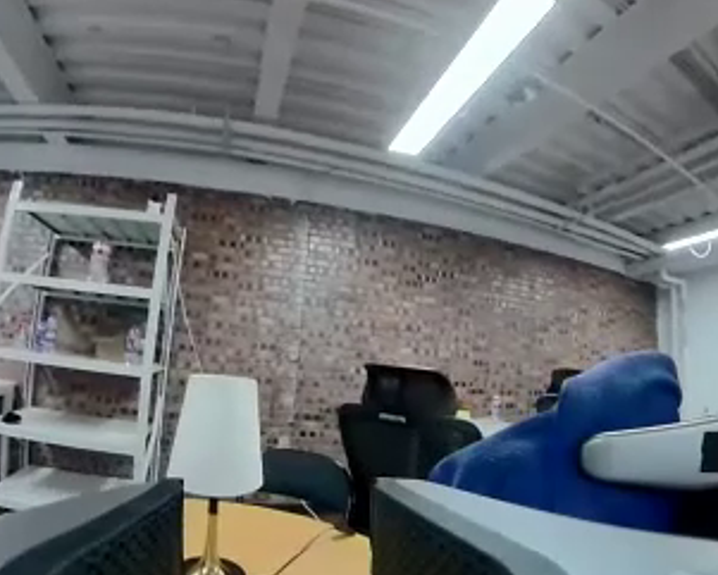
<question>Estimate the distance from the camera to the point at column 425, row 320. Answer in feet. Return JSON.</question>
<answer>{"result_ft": 9.7}</answer>
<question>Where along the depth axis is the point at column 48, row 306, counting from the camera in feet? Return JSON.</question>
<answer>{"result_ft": 6.0}</answer>
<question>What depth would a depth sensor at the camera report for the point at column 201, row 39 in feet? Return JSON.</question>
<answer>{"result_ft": 5.7}</answer>
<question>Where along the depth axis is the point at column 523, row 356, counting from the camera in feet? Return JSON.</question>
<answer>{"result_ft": 10.9}</answer>
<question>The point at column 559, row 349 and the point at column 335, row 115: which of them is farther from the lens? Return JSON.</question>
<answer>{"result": "point at column 559, row 349"}</answer>
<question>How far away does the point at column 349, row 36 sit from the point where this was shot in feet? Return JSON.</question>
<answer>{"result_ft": 6.0}</answer>
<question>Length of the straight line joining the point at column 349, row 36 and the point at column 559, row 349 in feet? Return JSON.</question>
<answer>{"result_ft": 10.9}</answer>
